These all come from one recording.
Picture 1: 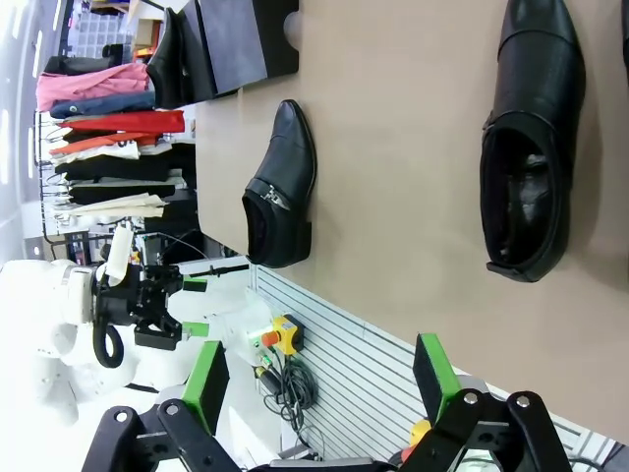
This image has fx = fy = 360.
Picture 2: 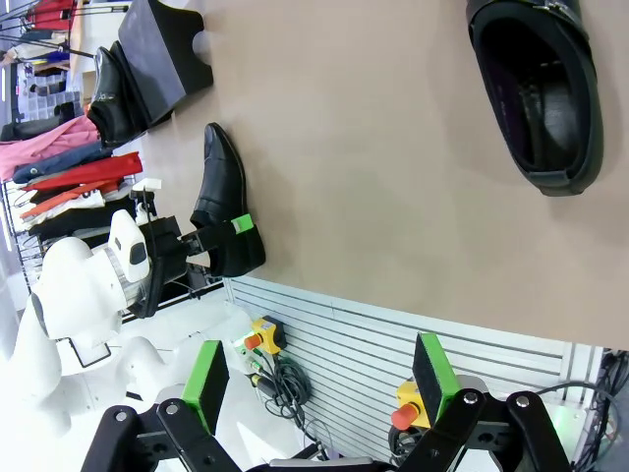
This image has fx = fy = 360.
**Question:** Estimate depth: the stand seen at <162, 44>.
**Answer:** 20.8 inches

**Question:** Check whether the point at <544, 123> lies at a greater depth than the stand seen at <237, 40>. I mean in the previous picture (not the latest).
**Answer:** no

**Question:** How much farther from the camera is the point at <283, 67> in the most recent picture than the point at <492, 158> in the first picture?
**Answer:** 8.2 inches

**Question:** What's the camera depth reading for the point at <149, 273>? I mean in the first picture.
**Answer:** 19.8 inches

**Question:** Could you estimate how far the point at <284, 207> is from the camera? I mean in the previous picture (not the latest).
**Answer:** 21.5 inches

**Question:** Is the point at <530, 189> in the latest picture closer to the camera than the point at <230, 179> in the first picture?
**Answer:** yes

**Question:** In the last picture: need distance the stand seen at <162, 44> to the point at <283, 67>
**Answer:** 10.3 inches

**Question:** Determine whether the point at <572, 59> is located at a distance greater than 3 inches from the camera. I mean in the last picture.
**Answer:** yes

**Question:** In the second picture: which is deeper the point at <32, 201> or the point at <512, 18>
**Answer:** the point at <32, 201>

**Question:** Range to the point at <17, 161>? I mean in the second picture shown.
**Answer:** 57.6 inches

